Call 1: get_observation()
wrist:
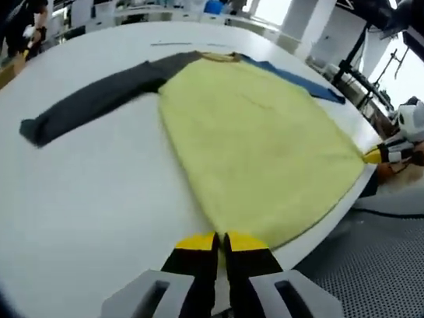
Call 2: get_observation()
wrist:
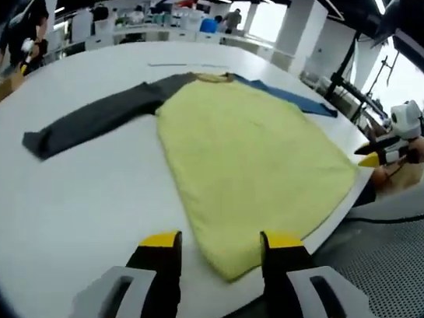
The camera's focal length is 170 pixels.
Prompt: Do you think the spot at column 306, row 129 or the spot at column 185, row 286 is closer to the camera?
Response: The spot at column 185, row 286

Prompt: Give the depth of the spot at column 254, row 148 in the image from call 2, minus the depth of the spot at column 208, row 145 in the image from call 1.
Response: 55 mm

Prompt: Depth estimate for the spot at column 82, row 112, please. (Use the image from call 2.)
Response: 227 mm

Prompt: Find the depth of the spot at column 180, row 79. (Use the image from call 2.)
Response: 360 mm

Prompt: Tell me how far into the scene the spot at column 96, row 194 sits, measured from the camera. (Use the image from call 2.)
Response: 141 mm

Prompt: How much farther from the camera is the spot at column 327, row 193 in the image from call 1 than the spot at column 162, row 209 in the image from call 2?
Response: 25 mm

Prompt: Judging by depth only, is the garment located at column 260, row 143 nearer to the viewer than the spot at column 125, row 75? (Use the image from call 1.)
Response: Yes

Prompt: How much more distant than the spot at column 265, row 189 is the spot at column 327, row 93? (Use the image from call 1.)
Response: 275 mm

